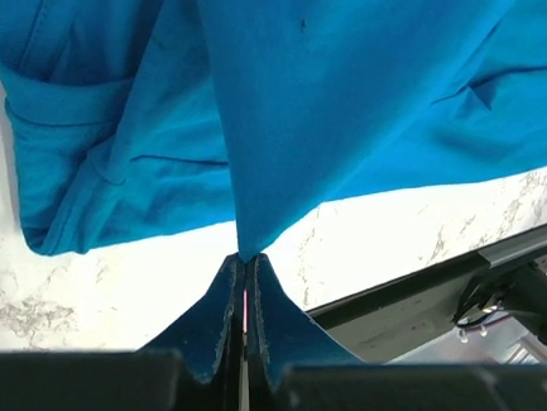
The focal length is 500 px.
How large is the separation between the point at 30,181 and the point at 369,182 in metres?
0.19

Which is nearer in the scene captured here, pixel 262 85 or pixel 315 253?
pixel 262 85

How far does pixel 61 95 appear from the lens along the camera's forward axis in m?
0.15

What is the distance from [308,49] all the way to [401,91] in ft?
0.10

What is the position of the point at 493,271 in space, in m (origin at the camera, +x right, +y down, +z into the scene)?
(0.239, 0.071, 0.549)

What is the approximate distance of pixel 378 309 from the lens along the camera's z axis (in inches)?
17.50

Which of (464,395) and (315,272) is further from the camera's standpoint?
(315,272)

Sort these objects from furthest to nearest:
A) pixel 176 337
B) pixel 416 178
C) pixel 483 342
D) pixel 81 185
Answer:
1. pixel 483 342
2. pixel 416 178
3. pixel 81 185
4. pixel 176 337

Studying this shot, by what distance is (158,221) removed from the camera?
0.683 ft

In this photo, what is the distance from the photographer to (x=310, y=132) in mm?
139

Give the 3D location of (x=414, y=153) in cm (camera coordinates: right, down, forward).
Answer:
(8.3, -3.1, 29.6)

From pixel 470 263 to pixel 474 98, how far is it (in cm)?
28.0

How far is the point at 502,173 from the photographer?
37.5 cm

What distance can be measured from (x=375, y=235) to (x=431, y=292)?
173 mm

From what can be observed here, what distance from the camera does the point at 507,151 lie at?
0.36 m

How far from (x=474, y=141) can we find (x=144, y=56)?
0.24m

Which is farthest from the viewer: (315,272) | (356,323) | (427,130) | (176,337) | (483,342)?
(483,342)

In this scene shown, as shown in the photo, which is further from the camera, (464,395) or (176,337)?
(176,337)

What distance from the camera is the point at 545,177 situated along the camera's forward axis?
18.68 inches

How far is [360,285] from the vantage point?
0.39 meters

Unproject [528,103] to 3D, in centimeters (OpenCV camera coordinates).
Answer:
(17.4, -7.0, 34.3)

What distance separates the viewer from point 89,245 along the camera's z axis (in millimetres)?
187

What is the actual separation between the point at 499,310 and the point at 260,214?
0.57m
